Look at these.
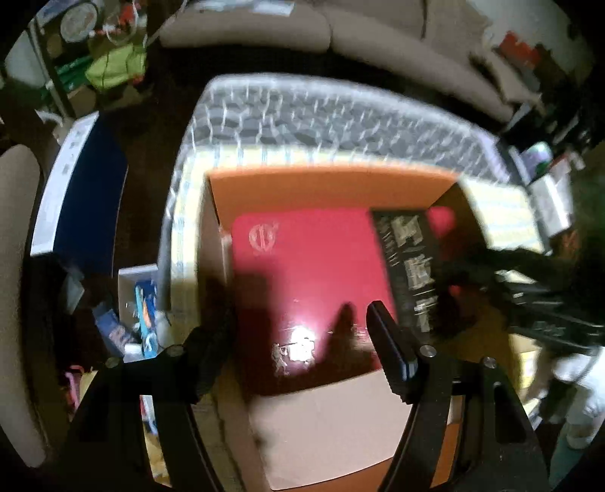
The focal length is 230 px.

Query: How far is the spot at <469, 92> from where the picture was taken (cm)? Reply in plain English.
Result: It's 73.1 cm away.
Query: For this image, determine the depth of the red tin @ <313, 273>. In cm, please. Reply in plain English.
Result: 14.5 cm, roughly.
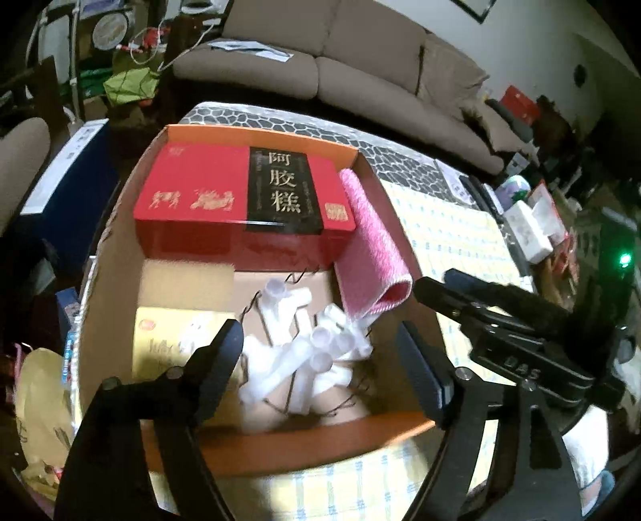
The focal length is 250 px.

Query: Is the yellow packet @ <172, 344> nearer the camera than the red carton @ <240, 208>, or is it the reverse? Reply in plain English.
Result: The yellow packet is closest.
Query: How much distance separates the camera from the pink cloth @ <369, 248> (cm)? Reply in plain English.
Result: Its depth is about 20.3 cm.
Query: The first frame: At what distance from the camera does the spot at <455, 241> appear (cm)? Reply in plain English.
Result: 19.5 cm or so.
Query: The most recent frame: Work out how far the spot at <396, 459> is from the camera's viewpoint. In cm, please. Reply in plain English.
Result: Roughly 18.1 cm from the viewpoint.
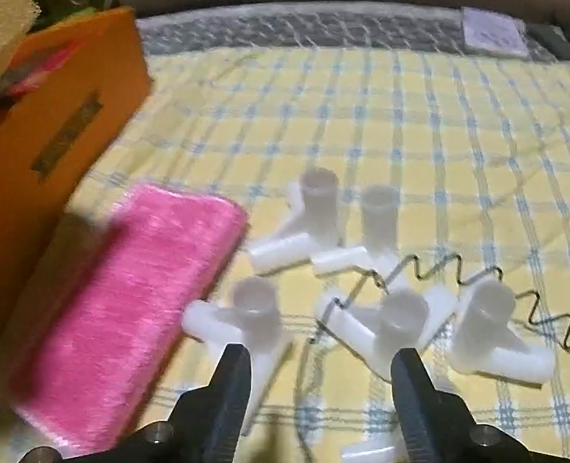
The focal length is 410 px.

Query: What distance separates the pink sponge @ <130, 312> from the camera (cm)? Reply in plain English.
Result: The depth is 18.6 cm.
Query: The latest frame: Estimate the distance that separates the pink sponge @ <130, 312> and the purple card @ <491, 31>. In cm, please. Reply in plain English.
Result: Close to 50.7 cm.
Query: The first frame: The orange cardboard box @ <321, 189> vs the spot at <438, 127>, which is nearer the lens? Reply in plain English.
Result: The orange cardboard box @ <321, 189> is in front.
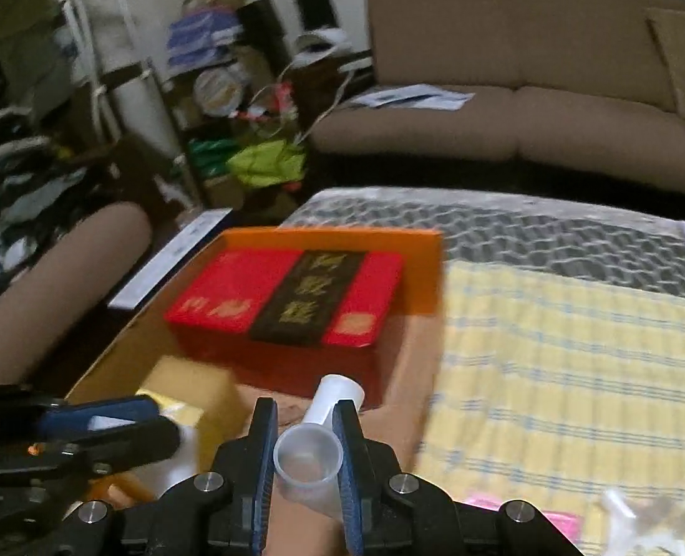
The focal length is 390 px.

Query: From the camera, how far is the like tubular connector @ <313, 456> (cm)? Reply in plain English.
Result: I'd estimate 9.9 cm.
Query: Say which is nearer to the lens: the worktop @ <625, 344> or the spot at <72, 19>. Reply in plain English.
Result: The worktop @ <625, 344> is closer to the camera.
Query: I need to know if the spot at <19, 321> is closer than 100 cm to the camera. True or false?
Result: true
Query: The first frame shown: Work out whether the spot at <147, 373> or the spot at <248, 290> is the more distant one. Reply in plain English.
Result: I think the spot at <248, 290>.
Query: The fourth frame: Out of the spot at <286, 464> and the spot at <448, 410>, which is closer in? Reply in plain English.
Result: Closer: the spot at <286, 464>
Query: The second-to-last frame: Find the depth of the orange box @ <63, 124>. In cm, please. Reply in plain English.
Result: Estimated at 25.4 cm.
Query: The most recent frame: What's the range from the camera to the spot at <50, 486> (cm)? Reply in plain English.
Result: Roughly 8.0 cm from the viewpoint.
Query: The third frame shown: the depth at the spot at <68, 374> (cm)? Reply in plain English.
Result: It's 16.6 cm away.
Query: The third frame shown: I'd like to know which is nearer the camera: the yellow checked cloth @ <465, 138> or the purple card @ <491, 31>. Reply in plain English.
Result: The yellow checked cloth is closest.
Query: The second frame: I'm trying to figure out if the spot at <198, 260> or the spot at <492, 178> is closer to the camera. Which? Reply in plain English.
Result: The spot at <198, 260> sits closer.
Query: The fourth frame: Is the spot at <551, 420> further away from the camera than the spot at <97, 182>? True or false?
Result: false
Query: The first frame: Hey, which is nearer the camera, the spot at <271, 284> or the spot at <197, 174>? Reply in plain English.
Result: Looks like the spot at <271, 284>.
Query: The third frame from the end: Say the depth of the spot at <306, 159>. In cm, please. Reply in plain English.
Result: About 26.0 cm.
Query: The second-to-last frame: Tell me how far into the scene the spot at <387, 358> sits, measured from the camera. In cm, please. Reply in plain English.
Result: Approximately 16.7 cm.
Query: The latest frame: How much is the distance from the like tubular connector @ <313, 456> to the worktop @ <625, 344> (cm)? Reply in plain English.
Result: Looks like 34.0 cm.
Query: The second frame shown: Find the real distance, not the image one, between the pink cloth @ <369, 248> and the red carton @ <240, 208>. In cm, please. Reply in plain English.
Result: Roughly 11.1 cm.
